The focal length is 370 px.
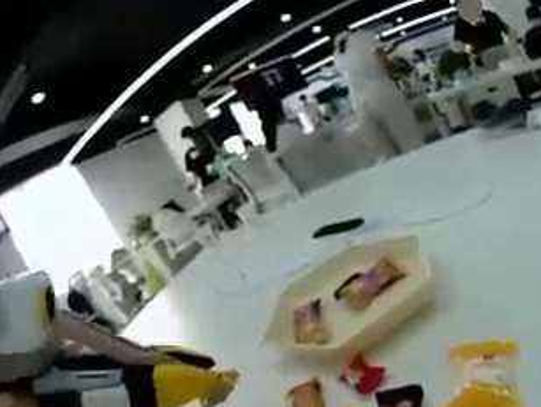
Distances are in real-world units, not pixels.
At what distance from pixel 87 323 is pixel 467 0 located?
4294 millimetres

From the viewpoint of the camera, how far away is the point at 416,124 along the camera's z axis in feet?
7.824

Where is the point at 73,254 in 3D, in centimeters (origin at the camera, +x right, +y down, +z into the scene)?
(-282.3, 54.5, 475.6)

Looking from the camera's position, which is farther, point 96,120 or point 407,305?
point 96,120

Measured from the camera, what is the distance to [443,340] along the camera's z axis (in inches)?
10.84

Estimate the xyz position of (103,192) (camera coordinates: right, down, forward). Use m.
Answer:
(-2.567, -0.283, 5.350)

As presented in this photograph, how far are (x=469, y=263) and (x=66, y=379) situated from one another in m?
0.393

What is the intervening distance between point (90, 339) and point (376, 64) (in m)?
2.359

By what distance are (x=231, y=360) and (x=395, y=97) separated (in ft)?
7.274

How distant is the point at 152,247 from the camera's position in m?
4.051

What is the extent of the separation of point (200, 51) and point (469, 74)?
393.5cm

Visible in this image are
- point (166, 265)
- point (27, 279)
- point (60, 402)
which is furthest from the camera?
point (166, 265)

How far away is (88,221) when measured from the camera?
5.100 meters

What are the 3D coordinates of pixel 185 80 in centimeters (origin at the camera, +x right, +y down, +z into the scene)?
(-141.7, -204.8, 579.2)

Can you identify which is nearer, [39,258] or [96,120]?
[39,258]

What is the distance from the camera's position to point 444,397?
0.218 metres

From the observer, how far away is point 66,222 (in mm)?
4872

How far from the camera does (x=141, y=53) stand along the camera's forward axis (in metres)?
4.325

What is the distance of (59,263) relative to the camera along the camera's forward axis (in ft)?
14.983

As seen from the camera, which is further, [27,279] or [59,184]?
[59,184]

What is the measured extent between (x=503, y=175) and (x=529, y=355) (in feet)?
1.399

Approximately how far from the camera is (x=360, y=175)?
3.620 ft

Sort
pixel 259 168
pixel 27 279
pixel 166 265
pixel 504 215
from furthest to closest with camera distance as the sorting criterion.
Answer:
1. pixel 166 265
2. pixel 259 168
3. pixel 504 215
4. pixel 27 279
